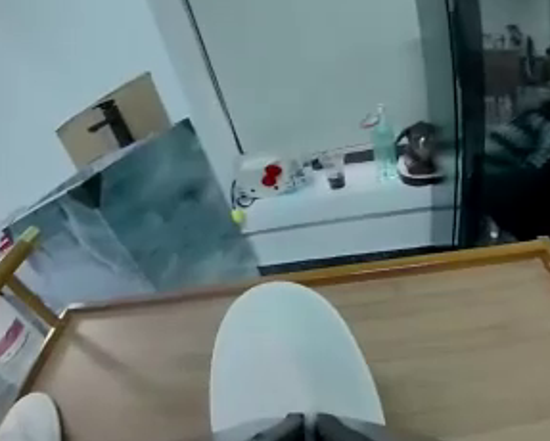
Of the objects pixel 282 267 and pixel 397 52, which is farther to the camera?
pixel 282 267

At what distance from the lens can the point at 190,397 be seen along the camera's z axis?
23.0 centimetres

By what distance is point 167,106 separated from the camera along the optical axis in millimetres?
1023

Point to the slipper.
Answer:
(290, 348)

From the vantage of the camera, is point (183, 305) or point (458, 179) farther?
point (458, 179)

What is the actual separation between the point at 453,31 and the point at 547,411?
0.562 meters

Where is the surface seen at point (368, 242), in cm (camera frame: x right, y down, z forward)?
(38.6, 8.5, 114.6)

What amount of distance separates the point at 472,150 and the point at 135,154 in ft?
2.599

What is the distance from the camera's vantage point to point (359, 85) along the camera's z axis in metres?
1.029

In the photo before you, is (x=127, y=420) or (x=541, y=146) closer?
(x=127, y=420)

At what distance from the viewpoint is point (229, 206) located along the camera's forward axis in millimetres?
1181

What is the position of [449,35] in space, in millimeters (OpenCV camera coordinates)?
(295, -344, 432)

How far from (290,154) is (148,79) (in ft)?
1.952

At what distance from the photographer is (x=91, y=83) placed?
41.09 inches

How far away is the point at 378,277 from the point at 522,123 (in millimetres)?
478

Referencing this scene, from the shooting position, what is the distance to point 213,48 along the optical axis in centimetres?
109.3

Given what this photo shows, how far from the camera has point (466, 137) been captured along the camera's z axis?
1.592ft

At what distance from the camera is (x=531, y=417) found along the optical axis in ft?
0.373
